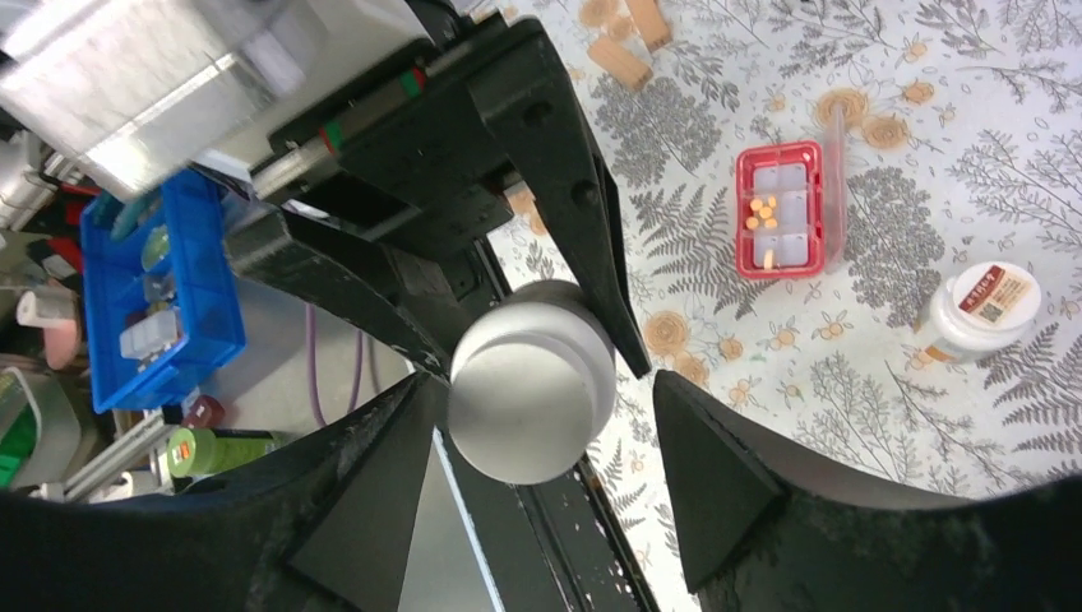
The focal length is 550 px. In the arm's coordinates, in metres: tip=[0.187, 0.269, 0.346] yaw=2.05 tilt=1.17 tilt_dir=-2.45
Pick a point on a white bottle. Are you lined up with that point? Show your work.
White bottle: pixel (981, 306)
Going straight down, the gripper lands at: (734, 427)
Gap right in the image ≈ 0.152 m
Gap up in the image ≈ 0.058 m
Image right, in the arm's axes = (cos(yaw), sin(yaw)) = (cos(2.05), sin(2.05)) = (-0.461, 0.887)
Image up, in the arm's axes = (-sin(yaw), cos(yaw)) = (-0.887, -0.461)
Move = gap right * image right + gap up * image up = 0.152 * (-0.461, 0.887) + 0.058 * (-0.887, -0.461) = (-0.122, 0.108) m
Target = tip + move = (0.187, 0.269) + (-0.122, 0.108) = (0.065, 0.377) m
Length of the move = sqrt((-0.122)^2 + 0.108^2) = 0.163 m
Lined up (within 0.02 m)? 0.163 >= 0.02, so no
